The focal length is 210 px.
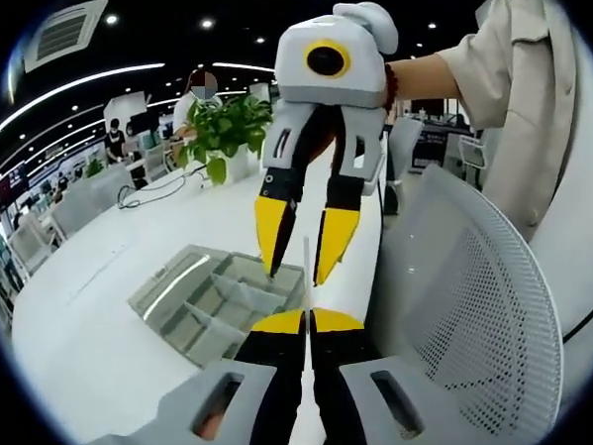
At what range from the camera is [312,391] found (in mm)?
156

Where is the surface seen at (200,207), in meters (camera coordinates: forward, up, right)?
(0.563, 0.042, -0.280)

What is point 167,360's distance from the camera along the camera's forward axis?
0.183 m

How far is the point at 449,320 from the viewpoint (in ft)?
0.422

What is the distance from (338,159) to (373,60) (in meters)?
0.072

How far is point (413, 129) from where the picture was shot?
1.001 metres

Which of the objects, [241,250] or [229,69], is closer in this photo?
[241,250]

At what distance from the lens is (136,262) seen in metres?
0.363

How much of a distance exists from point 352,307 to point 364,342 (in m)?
0.187

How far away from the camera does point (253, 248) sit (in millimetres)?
375

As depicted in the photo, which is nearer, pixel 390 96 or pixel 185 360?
pixel 390 96

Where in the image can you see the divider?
[307, 277]

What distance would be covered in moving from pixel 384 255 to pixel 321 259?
23.5 cm

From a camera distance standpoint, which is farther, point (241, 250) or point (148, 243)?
point (148, 243)

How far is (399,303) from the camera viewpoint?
215 millimetres

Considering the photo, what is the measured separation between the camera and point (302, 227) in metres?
0.415

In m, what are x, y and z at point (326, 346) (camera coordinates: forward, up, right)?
(0.070, -0.048, 0.011)

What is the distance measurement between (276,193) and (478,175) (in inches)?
84.61
